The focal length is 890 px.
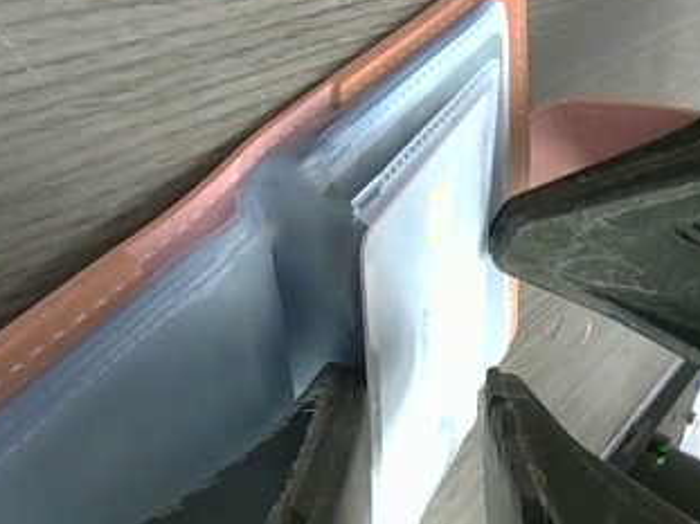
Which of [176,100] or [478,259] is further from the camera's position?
[478,259]

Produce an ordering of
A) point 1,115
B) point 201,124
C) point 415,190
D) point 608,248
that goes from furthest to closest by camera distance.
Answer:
point 608,248 → point 415,190 → point 201,124 → point 1,115

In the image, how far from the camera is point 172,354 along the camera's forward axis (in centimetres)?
12.2

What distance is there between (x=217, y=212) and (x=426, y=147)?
0.130ft

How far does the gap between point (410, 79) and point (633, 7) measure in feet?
0.372

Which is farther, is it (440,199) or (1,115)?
(440,199)

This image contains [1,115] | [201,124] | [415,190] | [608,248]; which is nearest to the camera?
[1,115]

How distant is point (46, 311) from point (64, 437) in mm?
16

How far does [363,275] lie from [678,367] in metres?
0.392

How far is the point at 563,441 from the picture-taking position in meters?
0.103

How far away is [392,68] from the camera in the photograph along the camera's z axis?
0.476 ft

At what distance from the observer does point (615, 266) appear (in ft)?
0.565

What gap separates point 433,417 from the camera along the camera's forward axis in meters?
0.183

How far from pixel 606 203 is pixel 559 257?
0.047ft

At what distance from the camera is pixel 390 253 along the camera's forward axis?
0.140 metres

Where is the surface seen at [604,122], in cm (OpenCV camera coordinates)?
(5.7, -3.1, 19.5)

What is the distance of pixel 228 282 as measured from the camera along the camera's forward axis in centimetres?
12.7

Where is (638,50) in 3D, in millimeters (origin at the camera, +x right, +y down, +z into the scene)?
(81, -60, 243)

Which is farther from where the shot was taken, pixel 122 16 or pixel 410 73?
pixel 410 73

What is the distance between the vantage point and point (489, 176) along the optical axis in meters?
0.172

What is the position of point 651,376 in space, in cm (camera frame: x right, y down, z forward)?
(14.8, 5.6, 41.9)

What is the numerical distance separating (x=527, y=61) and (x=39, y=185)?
119 millimetres

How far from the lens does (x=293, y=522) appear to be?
0.082 m
